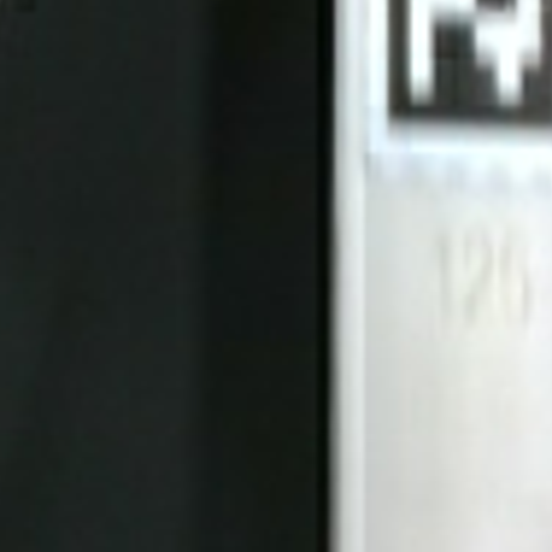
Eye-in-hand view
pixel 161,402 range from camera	12.7 centimetres.
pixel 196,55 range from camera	13.2 centimetres.
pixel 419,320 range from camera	9.7 centimetres.
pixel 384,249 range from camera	9.8 centimetres.
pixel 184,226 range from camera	13.0 centimetres.
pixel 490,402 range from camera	9.6 centimetres.
